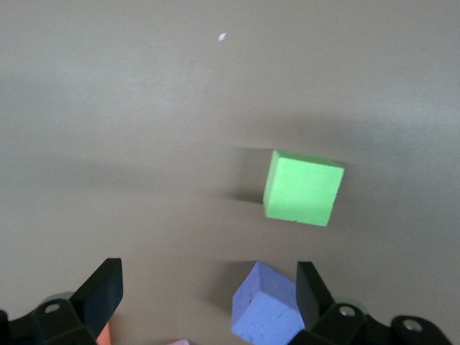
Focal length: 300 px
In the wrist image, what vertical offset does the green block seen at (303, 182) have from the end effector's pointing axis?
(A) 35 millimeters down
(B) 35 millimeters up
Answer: (B)
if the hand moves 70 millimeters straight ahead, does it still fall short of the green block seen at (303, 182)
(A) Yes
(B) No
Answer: (A)
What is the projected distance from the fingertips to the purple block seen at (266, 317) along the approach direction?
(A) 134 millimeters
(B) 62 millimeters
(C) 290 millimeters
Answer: (A)
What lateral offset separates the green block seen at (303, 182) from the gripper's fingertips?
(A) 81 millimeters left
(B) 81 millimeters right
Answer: (B)
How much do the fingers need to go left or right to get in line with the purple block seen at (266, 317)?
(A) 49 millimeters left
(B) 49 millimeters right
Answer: (B)
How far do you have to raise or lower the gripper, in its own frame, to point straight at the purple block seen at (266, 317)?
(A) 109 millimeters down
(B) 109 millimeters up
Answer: (A)
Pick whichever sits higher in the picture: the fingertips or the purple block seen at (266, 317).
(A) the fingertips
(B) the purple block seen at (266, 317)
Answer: (A)
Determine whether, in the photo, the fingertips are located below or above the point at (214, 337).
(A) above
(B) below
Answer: (A)
